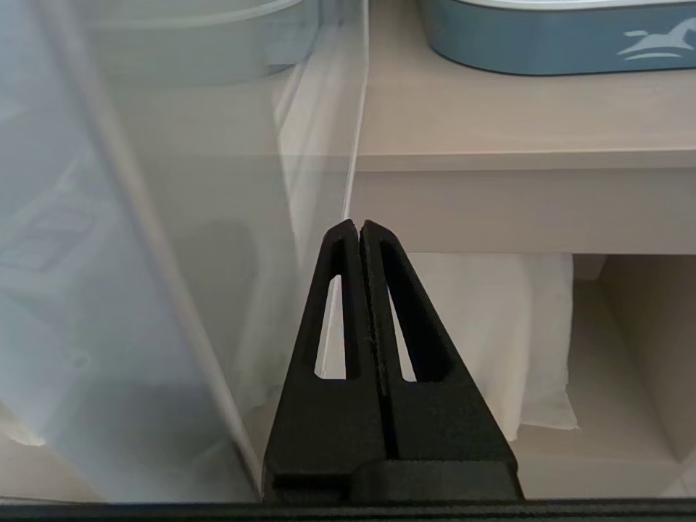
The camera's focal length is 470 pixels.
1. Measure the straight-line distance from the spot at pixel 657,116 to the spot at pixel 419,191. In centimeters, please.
roughly 18.4 centimeters
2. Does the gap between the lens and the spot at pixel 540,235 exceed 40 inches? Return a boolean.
false
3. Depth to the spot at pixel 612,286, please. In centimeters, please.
Somewhere near 84.9 centimeters.
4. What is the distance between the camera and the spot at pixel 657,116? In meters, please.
I'd estimate 0.361 meters.
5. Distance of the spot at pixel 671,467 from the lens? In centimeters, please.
Estimated at 67.2 centimeters.
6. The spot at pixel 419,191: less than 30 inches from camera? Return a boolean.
true
